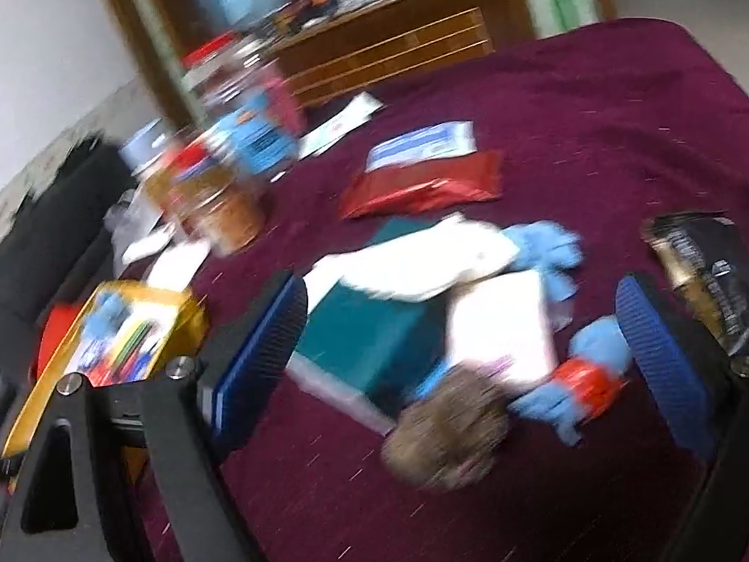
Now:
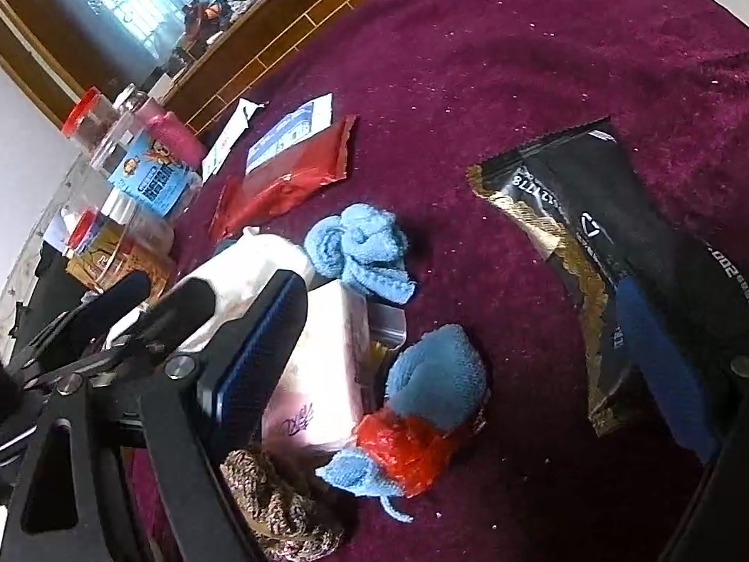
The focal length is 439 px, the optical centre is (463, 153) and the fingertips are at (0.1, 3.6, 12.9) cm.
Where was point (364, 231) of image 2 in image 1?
[554, 243]
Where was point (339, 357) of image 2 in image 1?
[538, 323]
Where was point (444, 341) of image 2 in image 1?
[612, 327]
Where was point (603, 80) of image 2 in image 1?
[717, 185]
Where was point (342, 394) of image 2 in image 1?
[540, 349]
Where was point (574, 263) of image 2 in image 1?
[696, 293]
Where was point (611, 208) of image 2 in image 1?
[736, 259]
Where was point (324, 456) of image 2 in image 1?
[520, 391]
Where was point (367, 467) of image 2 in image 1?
[565, 397]
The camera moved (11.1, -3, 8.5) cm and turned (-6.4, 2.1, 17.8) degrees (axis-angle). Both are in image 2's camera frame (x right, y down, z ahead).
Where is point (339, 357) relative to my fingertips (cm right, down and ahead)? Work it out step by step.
In image 1: (538, 323)
Lens distortion: too large to triangulate
Depth by eye ≈ 16.3 cm
Right of the camera ≈ -5.1 cm
Down from the camera ≈ 8.5 cm
From the fingertips = (right, down, depth) - fingertips = (-5.1, 8.5, 16.3) - (0.1, 3.6, 12.9) = (-5.2, 4.9, 3.4) cm
Between the fingers? no
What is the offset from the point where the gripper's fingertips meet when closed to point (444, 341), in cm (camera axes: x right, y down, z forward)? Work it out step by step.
In image 1: (612, 327)
Lens distortion: too large to triangulate
Depth by eye ≈ 16.2 cm
Right of the camera ≈ -0.8 cm
Down from the camera ≈ 7.4 cm
From the fingertips = (right, down, depth) - fingertips = (-0.8, 7.4, 16.2) - (0.1, 3.6, 12.9) = (-0.9, 3.8, 3.3) cm
Between the fingers? no
